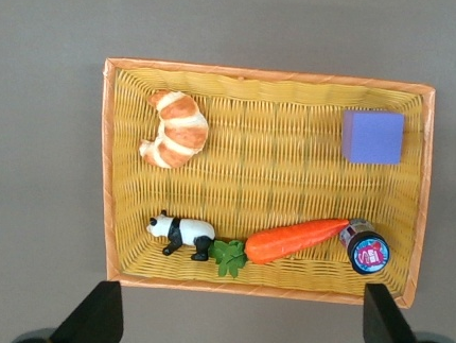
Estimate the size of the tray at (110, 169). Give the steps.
True size ≈ 39.8 cm
Edge pixels: (103, 170), (428, 196)
Size in pixels = √((428 − 103)² + (196 − 170)²) = 326 px
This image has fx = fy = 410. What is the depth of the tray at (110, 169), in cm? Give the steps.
Depth = focal length × true size ÷ size in pixels = 410 × 39.8 ÷ 326 = 50.1 cm
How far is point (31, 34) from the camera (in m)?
0.536
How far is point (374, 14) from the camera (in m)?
0.534
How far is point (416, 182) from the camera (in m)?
0.507
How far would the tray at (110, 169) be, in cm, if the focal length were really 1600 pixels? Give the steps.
Depth = focal length × true size ÷ size in pixels = 1600 × 39.8 ÷ 326 = 195.3 cm
